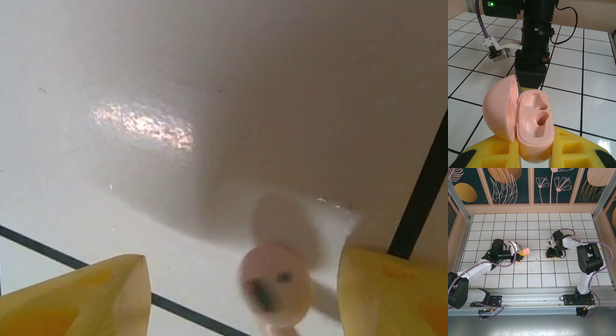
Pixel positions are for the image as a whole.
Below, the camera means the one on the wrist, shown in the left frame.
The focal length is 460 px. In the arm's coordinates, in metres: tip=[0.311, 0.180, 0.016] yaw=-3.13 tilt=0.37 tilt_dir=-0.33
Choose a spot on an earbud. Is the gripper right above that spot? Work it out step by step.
Earbud: pixel (273, 287)
Where the gripper would land: (252, 259)
Offset right in the picture ≈ 0.005 m
Offset up in the picture ≈ -0.005 m
Picture right, in the arm's axes = (cos(yaw), sin(yaw)) = (cos(-3.13), sin(-3.13)) = (-1.000, -0.012)
Picture up, in the arm's axes = (-sin(yaw), cos(yaw)) = (0.012, -1.000)
Move = offset right × picture right + offset up × picture up = 0.005 × (-1.000, -0.012) + (-0.005) × (0.012, -1.000) = (-0.005, 0.005) m
New position = tip + move = (0.311, 0.180) + (-0.005, 0.005) = (0.306, 0.185) m
Length of the move = √((-0.005)² + 0.005²) = 0.007 m
Lined up (within 0.02 m)? 0.007 < 0.02, so yes
